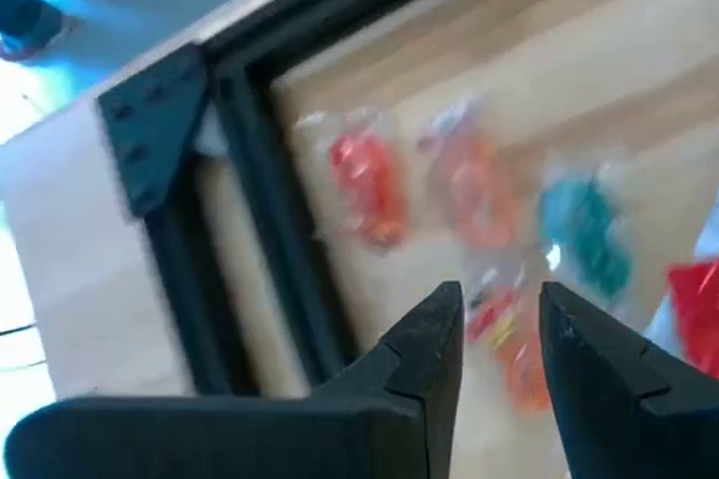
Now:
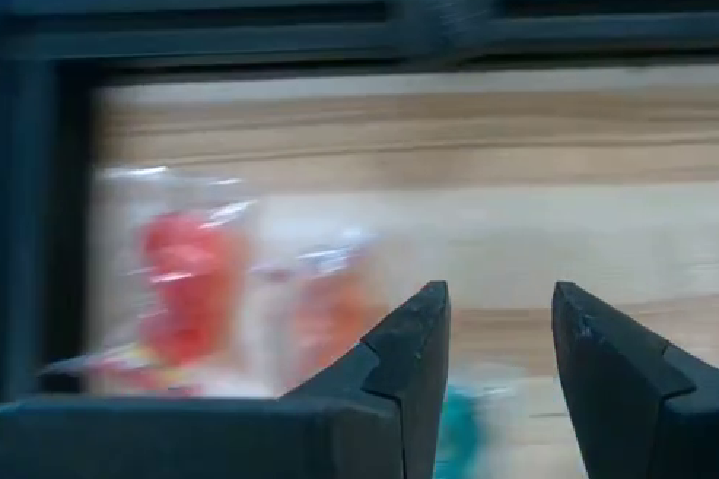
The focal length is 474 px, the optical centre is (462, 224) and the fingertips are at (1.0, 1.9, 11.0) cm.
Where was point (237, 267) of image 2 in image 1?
[393, 158]
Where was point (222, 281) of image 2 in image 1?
[387, 171]
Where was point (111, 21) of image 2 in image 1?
[268, 26]
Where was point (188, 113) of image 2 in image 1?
[329, 70]
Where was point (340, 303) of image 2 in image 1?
[471, 153]
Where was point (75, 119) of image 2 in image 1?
[267, 102]
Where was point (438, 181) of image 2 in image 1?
[512, 44]
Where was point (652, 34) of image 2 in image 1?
out of view
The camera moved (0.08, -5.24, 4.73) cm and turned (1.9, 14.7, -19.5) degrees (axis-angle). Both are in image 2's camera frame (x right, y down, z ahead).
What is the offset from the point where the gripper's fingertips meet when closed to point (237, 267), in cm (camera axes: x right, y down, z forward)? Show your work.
Same point in image 1: (393, 158)
Lens distortion: small
Corrected for the turn = (393, 158) rotated by (-1.9, -14.7, 19.5) degrees = (290, 128)
Parallax in y = 128 - 267 = -139 px
Pixels from centre = 128 - 224 = -96 px
Depth = (focal length × move down - pixels from centre × move ahead) / parallax = (474 × (-5.24) - (-96) × 4.73) / (-139) = (-2483.76 - (-454.08)) / (-139) = -2029.68 / (-139) = 14.6 cm
Right of the camera = (x - centre x) × depth / focal length = (237 - 462) × 14.6 / 474 = -6.9 cm
Down from the camera = (y - centre y) × depth / focal length = (267 - 224) × 14.6 / 474 = 1.3 cm
From the fingertips = (right, down, depth) - fingertips = (-6.9, 1.3, 14.6) - (1.0, 1.9, 11.0) = (-7.9, -0.6, 3.6) cm
If I closed now, would that point be between the fingertips? no
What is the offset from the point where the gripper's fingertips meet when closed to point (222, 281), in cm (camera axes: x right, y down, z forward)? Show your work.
Same point in image 1: (387, 171)
Lens distortion: small
Corrected for the turn = (387, 171) rotated by (-1.9, -14.7, 19.5) degrees = (279, 138)
Parallax in y = 138 - 281 = -143 px
Pixels from centre = 138 - 224 = -86 px
Depth = (focal length × move down - pixels from centre × move ahead) / parallax = (474 × (-5.24) - (-86) × 4.73) / (-143) = (-2483.76 - (-406.78)) / (-143) = -2076.98 / (-143) = 14.5 cm
Right of the camera = (x - centre x) × depth / focal length = (222 - 462) × 14.5 / 474 = -7.3 cm
Down from the camera = (y - centre y) × depth / focal length = (281 - 224) × 14.5 / 474 = 1.7 cm
From the fingertips = (right, down, depth) - fingertips = (-7.3, 1.7, 14.5) - (1.0, 1.9, 11.0) = (-8.3, -0.2, 3.5) cm
If I closed now, would that point be between the fingertips? no
